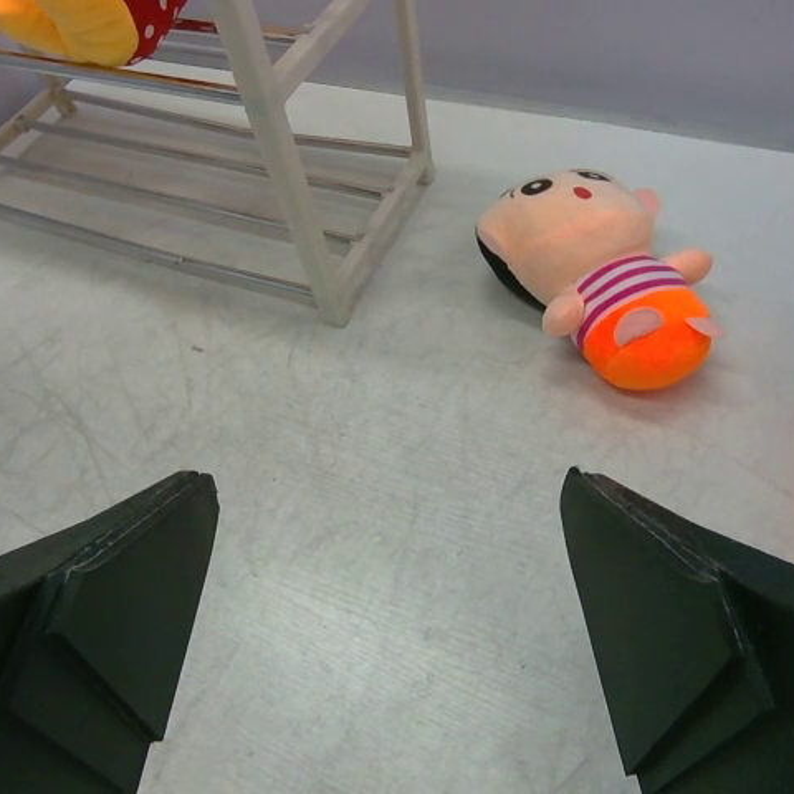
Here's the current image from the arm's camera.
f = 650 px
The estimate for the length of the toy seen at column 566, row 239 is 16.4 cm.
